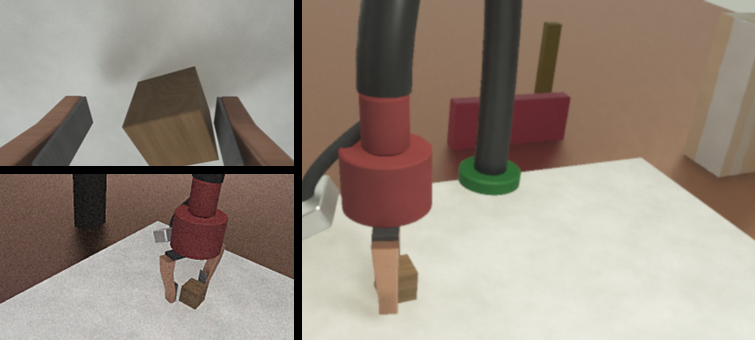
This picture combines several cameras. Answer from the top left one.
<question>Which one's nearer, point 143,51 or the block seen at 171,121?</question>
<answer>block seen at 171,121</answer>
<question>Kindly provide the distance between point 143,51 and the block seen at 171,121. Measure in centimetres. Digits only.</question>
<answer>4.2</answer>
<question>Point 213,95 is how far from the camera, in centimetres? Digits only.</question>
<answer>10.8</answer>
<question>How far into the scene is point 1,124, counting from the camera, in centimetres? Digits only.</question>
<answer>15.2</answer>
